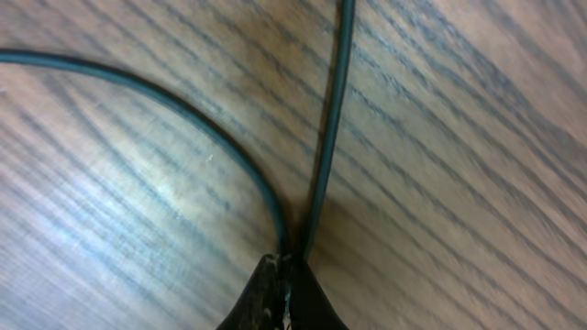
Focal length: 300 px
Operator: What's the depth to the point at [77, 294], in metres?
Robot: 0.105 metres
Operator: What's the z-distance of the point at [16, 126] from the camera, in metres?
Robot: 0.089 metres
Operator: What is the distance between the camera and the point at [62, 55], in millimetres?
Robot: 85 millimetres
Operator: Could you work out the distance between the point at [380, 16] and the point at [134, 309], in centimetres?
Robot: 12.8 centimetres
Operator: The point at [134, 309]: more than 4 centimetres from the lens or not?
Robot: Yes
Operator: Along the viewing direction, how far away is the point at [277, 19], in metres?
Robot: 0.084 metres
